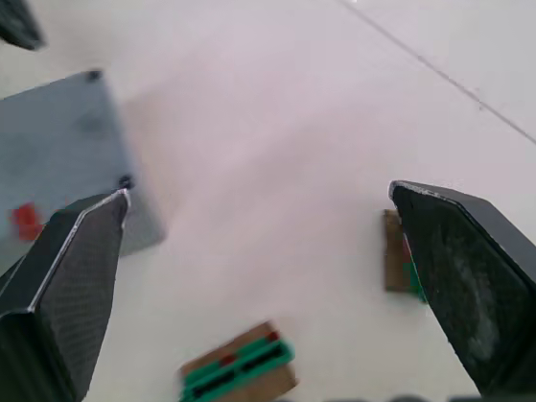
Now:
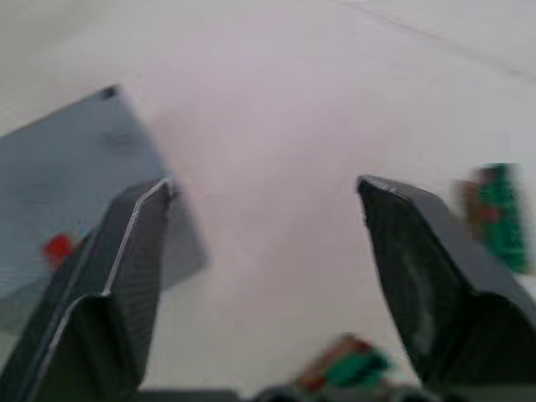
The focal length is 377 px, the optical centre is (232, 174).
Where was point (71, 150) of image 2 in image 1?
[51, 125]
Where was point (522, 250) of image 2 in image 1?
hidden
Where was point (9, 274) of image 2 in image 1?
out of view
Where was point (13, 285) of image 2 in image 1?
out of view
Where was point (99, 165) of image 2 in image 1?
[72, 145]
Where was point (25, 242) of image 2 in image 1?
out of view
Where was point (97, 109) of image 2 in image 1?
[80, 90]
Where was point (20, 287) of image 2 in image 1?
out of view
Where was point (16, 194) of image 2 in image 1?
out of view
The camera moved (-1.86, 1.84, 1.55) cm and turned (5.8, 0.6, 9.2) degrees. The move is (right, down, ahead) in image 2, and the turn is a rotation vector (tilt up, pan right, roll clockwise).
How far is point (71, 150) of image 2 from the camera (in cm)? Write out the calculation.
In image 1: (51, 125)
Lens distortion: small
Without the rotation = (51, 125) rotated by (-5.8, -0.6, -9.2) degrees = (44, 193)
Parallax in y = 193 − 150 = 43 px
Pixels from centre = 193 − 174 = 19 px
Depth = (focal length × move down − pixels from centre × move ahead) / parallax = (377 × 1.84 − 19 × 1.55) / 43 = (693.68 − 29.45) / 43 = 664.23 / 43 = 15.4 cm
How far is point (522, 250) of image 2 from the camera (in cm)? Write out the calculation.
In image 1: hidden, so can't triangulate
Estimated depth ≈ 14.8 cm
